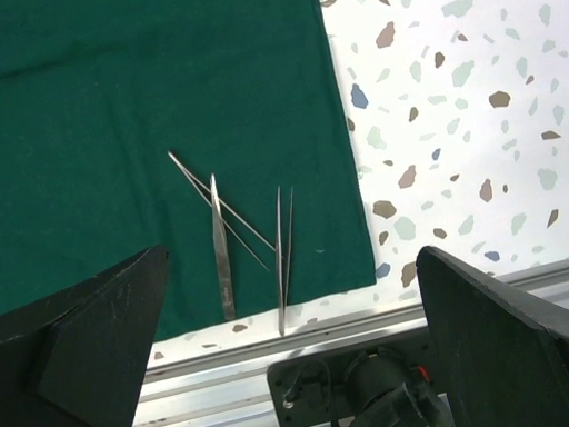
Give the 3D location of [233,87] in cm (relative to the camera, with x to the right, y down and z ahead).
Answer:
(-4.0, -10.1, 34.7)

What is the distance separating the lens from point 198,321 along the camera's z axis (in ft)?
1.290

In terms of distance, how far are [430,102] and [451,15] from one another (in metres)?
0.071

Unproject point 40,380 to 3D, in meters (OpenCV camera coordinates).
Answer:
(-0.043, 0.029, 0.078)

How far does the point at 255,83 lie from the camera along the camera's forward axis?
0.348 metres

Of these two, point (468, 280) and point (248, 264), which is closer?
point (468, 280)

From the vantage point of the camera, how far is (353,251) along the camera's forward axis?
38.6 centimetres

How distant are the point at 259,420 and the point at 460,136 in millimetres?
323

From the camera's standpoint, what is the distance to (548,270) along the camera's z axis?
407 millimetres

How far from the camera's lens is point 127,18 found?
0.330 metres

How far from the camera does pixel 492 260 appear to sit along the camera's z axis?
401mm

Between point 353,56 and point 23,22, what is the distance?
253 mm

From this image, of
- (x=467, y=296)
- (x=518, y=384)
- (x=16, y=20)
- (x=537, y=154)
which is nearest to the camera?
(x=518, y=384)

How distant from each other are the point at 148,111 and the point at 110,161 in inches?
2.02

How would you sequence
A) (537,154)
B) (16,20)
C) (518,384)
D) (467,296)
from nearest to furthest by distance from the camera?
(518,384) → (467,296) → (16,20) → (537,154)

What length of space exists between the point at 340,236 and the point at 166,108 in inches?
7.07

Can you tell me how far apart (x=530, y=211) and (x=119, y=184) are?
14.25 inches

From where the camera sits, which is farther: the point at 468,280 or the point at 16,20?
the point at 16,20

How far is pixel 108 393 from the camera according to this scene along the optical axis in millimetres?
105

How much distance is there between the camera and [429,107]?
363 millimetres

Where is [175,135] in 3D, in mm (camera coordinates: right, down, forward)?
(-88, -63, 353)

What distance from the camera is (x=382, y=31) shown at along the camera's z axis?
0.346 metres

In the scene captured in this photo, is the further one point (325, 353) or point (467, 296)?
point (325, 353)
